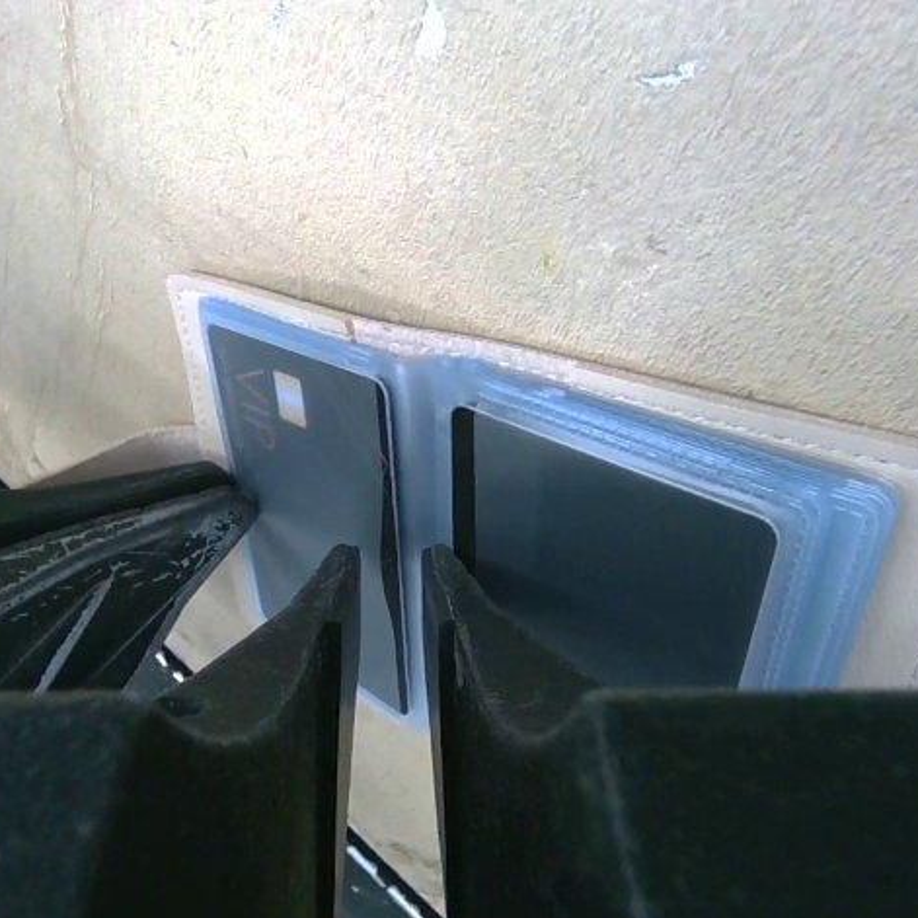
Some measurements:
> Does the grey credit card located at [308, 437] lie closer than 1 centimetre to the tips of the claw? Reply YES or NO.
NO
